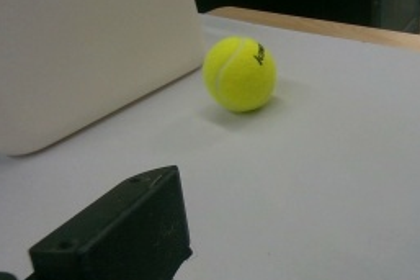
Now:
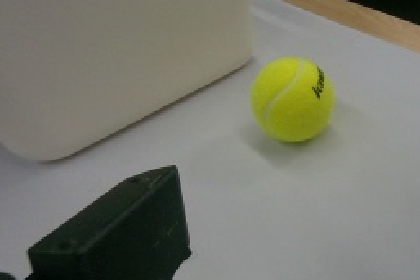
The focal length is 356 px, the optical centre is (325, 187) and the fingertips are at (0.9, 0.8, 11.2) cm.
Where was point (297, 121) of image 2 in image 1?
[244, 85]
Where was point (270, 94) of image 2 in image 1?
[219, 64]
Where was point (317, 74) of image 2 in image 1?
[258, 46]
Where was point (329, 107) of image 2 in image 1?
[272, 74]
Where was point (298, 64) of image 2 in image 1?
[240, 39]
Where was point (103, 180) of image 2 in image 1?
[78, 172]
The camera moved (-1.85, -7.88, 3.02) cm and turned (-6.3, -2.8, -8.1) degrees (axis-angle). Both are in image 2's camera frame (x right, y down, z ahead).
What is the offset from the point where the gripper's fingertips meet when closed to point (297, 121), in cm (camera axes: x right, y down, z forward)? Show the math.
In image 1: (244, 85)
Lens distortion: small
With the camera's turn undone = (244, 85) rotated by (6.3, 2.8, 8.1) degrees = (278, 33)
Disparity in y = 33 - 121 = -88 px
Pixels from centre = 33 - 187 = -154 px
Depth = (focal length × move down - pixels from centre × move ahead) / disparity = (356 × (-7.88) - (-154) × 3.02) / (-88) = (-2805.28 - (-465.08)) / (-88) = -2340.2 / (-88) = 26.6 cm
Right of the camera = (x - centre x) × depth / focal length = (297 - 325) × 26.6 / 356 = -2.1 cm
Down from the camera = (y - centre y) × depth / focal length = (121 - 187) × 26.6 / 356 = -4.9 cm
From the fingertips = (right, down, depth) - fingertips = (-2.1, -4.9, 26.6) - (0.9, 0.8, 11.2) = (-3.0, -5.7, 15.4) cm
Between the fingers? no
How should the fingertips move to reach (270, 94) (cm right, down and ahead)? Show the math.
In image 1: (219, 64)
Lens distortion: small
With the camera's turn undone = (219, 64) rotated by (6.3, 2.8, 8.1) degrees = (255, 7)
Disparity in y = 7 - 94 = -87 px
Pixels from centre = 7 - 187 = -180 px
Depth = (focal length × move down - pixels from centre × move ahead) / disparity = (356 × (-7.88) - (-180) × 3.02) / (-87) = (-2805.28 - (-543.6)) / (-87) = -2261.68 / (-87) = 26.0 cm
Right of the camera = (x - centre x) × depth / focal length = (270 - 325) × 26.0 / 356 = -4.0 cm
Down from the camera = (y - centre y) × depth / focal length = (94 - 187) × 26.0 / 356 = -6.8 cm
From the fingertips = (right, down, depth) - fingertips = (-4.0, -6.8, 26.0) - (0.9, 0.8, 11.2) = (-4.9, -7.6, 14.8) cm
Between the fingers? no
